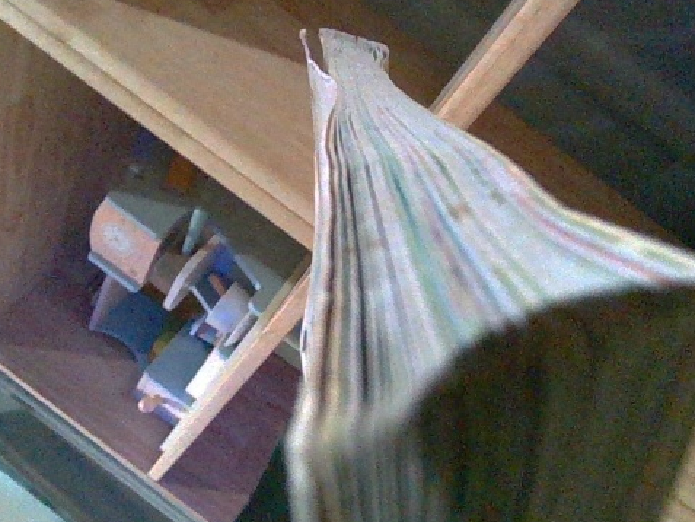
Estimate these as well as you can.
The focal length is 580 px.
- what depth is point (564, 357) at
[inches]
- Approx. 3.0 in
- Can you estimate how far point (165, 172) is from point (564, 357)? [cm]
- Approx. 59.3 cm
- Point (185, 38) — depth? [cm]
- Approx. 42.6 cm
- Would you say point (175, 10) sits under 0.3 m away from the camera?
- No
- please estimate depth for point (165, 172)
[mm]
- Approx. 615 mm
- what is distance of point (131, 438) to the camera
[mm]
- Approx. 835 mm
